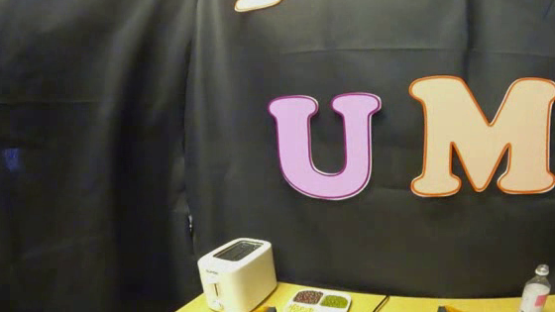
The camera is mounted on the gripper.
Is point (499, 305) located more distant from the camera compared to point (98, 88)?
No.
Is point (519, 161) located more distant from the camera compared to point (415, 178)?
No.
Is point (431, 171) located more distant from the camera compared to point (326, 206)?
No.
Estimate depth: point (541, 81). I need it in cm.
48.5 cm.
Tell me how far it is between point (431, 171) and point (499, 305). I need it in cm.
43.8 cm.
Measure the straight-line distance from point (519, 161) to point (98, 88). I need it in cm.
104.6 cm.
